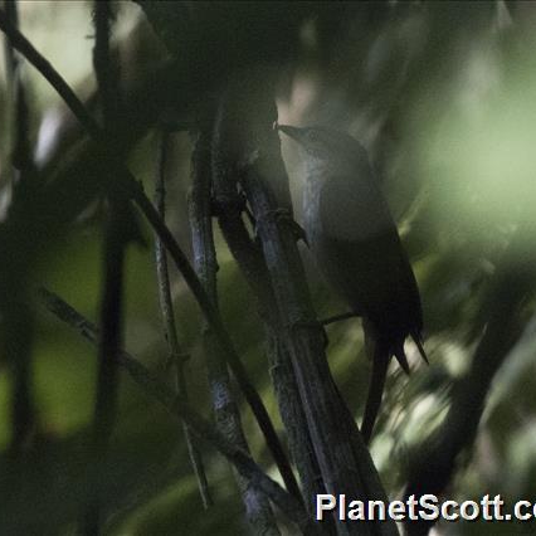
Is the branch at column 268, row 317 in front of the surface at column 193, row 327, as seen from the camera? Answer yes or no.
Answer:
yes
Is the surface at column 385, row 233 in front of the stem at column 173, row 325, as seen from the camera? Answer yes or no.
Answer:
no
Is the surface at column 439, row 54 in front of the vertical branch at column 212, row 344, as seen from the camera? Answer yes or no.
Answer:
no
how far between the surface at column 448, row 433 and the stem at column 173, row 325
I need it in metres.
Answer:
0.133 metres
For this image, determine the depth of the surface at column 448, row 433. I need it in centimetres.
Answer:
69.3 centimetres
